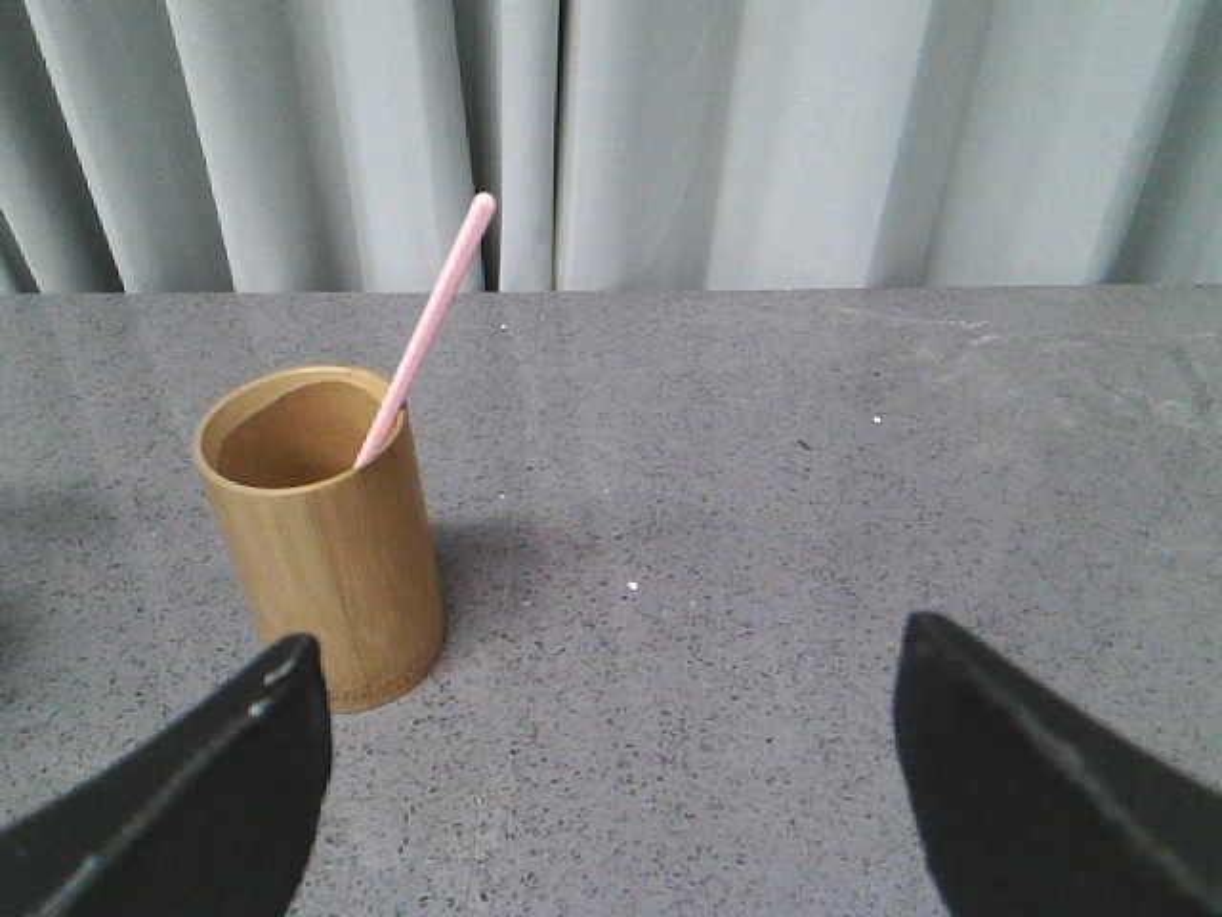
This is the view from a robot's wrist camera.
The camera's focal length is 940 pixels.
**Depth to the bamboo holder at pixel [325, 537], please. In meters, please.**
The depth is 0.346m.

**I'm curious how wide the bamboo holder at pixel [325, 537] is. In meters, please.**
roughly 0.074m

**length the bamboo holder at pixel [325, 537] please
In meters, please.**
That's around 0.148m.

**Estimate the true distance between the pale pink chopstick at pixel [432, 325] and the bamboo holder at pixel [325, 537]. In meters, please.**
Close to 0.088m.

